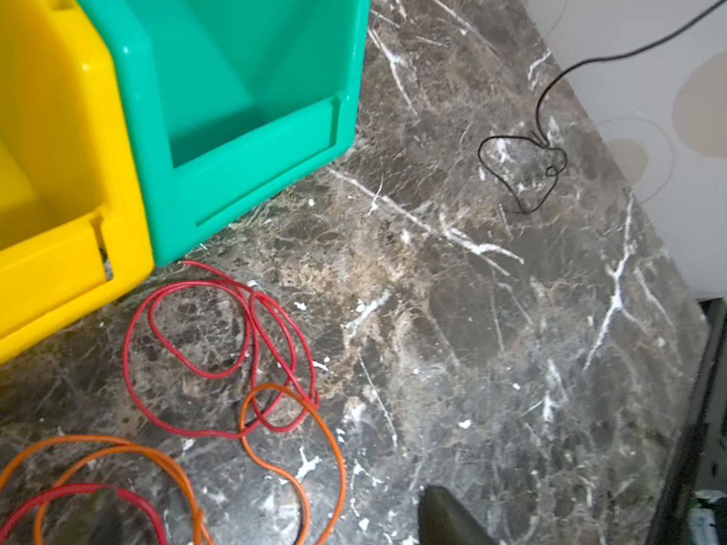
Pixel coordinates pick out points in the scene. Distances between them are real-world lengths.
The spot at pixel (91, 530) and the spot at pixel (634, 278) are 0.49 m apart.
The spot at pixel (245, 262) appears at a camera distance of 0.19 m.
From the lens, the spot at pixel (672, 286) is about 0.51 m away.
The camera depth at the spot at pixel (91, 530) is 0.07 m.
